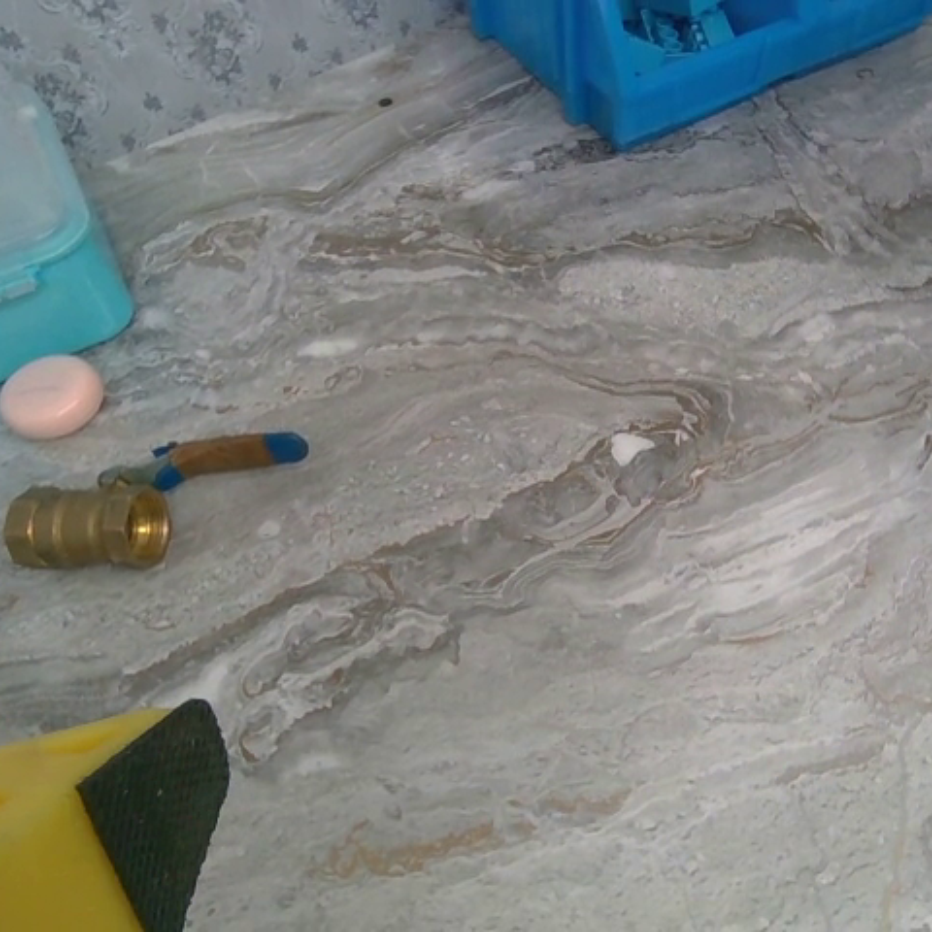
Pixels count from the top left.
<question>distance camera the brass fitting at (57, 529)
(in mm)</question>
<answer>It's roughly 331 millimeters from the lens.</answer>
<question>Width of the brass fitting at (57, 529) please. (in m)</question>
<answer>Around 0.033 meters, I'd say.</answer>
